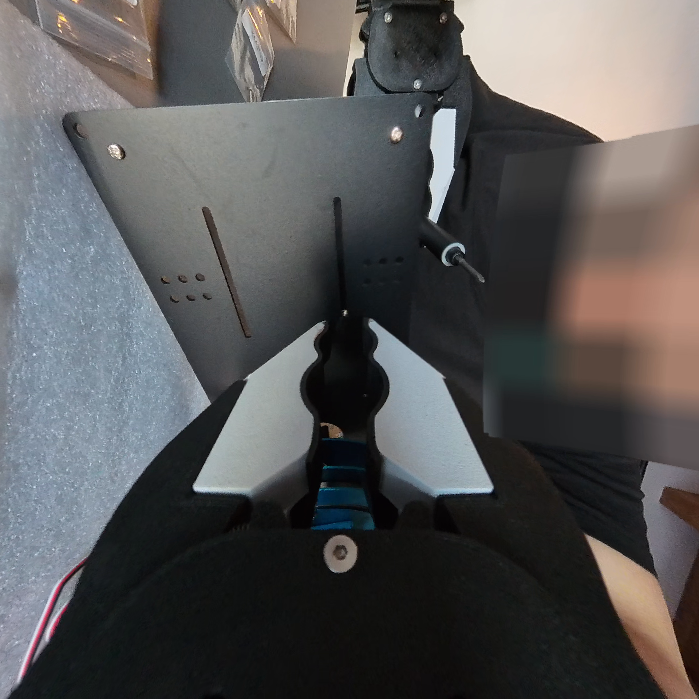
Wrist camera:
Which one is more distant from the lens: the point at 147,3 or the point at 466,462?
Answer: point at 147,3
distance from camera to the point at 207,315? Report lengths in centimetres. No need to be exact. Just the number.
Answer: 15
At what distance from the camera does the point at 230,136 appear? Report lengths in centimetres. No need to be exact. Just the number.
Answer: 11
